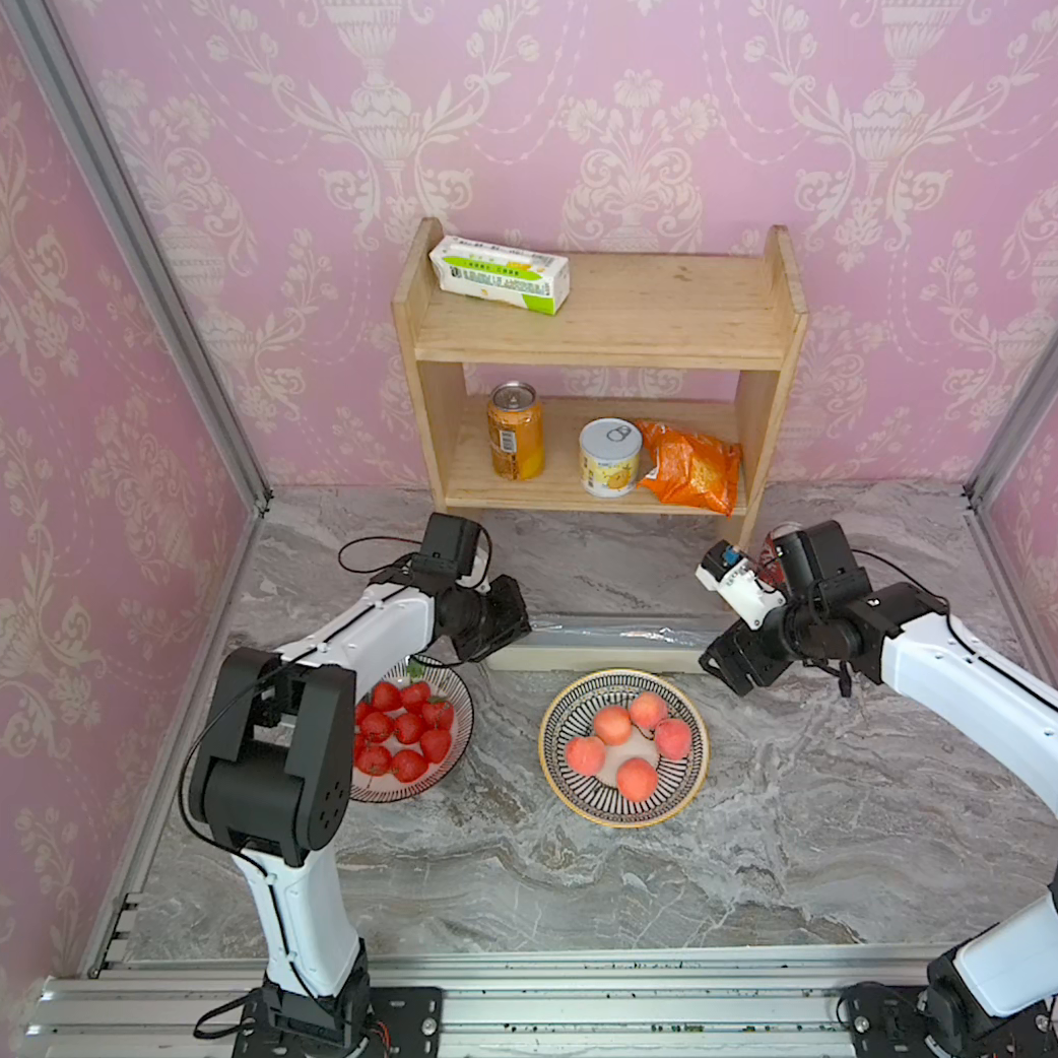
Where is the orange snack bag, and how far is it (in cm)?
(705, 472), 88.6 cm
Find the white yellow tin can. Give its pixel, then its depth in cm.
(608, 447), 90.3 cm
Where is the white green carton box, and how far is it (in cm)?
(491, 270), 78.1 cm
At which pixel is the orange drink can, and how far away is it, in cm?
(515, 411), 86.6 cm
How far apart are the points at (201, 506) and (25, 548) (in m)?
0.35
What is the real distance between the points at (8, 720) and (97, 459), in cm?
30.5
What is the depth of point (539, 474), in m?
0.94
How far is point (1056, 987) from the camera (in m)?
0.56
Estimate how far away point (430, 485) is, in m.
0.91
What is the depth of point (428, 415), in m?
0.83
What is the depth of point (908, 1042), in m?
0.74
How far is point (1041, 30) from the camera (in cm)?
76.5
